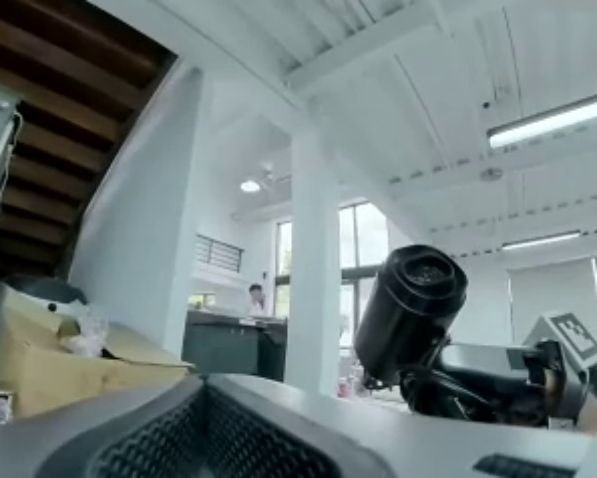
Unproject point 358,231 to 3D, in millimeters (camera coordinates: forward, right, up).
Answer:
(5512, 1056, 121)

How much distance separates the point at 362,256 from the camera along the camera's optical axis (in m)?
5.360

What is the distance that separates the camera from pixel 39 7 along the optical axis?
3.119 feet

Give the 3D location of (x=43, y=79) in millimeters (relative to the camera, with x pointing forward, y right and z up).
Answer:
(1261, -1477, 1015)

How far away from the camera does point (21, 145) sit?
140.7 centimetres

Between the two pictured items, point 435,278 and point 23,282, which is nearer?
point 435,278

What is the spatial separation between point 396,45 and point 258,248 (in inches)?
159.31

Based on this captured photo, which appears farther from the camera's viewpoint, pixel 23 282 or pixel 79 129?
pixel 79 129

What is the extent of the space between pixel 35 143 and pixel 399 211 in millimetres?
3703

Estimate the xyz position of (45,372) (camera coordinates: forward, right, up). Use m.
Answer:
(0.579, -0.644, -0.378)

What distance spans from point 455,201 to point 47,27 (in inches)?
174.80

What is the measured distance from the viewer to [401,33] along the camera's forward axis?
158.3 cm

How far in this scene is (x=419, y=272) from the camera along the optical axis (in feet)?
0.829

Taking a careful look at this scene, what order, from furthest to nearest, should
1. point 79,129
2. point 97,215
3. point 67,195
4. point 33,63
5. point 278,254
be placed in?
1. point 278,254
2. point 97,215
3. point 67,195
4. point 79,129
5. point 33,63

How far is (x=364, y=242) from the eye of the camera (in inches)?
212.41

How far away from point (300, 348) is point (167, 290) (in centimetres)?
91.5

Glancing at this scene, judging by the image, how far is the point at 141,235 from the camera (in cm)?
150.7

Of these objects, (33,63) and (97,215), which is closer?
(33,63)

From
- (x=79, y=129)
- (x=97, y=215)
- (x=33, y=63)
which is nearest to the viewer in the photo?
(x=33, y=63)

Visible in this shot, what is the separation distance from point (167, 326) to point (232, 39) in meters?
1.577

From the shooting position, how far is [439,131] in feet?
8.789

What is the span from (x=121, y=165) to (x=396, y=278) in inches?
94.71

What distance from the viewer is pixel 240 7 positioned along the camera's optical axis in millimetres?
1487
